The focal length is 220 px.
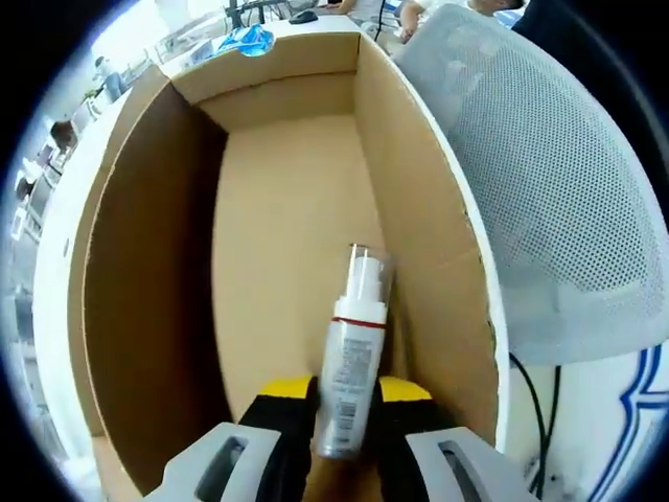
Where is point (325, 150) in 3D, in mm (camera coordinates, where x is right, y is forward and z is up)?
(-17, 161, 102)

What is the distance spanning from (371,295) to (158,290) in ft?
0.413

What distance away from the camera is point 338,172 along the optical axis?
0.156 meters

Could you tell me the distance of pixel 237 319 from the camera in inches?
5.14

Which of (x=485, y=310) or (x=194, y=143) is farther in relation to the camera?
(x=194, y=143)

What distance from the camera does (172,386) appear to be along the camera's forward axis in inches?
3.52

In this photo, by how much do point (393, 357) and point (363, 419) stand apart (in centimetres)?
5.1

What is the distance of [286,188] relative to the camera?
5.94 inches

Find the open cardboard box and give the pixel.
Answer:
(136,261)

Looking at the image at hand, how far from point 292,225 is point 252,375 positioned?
0.104 metres

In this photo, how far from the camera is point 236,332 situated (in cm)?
12.9

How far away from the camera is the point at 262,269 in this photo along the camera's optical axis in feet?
0.452

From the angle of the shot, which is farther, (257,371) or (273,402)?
(257,371)

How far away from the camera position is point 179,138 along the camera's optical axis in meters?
0.111

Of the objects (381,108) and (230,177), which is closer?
(381,108)

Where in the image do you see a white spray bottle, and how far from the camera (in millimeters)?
(352, 367), 93 millimeters

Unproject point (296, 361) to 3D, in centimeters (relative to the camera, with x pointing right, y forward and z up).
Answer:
(-3.1, 12.8, -5.4)

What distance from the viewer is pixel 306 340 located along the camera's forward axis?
0.429 ft

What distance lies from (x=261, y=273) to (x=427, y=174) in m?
0.113
